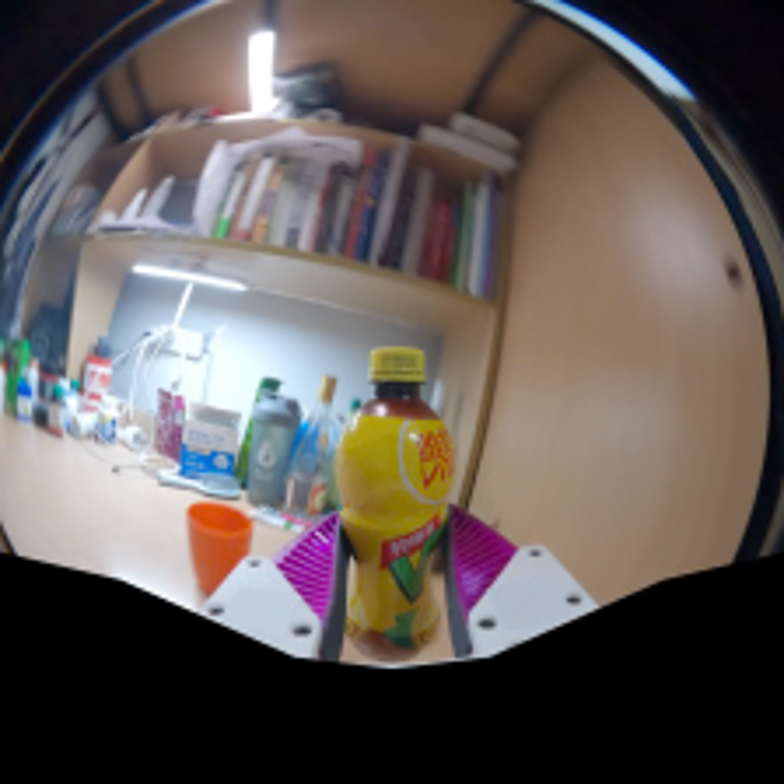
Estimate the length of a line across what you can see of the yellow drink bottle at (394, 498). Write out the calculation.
Actual size: about 3.9 cm
Endpoints: (341, 498), (446, 498)
Size in pixels = 446 - 341 = 105 px
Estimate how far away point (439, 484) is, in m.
0.106
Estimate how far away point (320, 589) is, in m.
0.078
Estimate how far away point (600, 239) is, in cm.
28.9
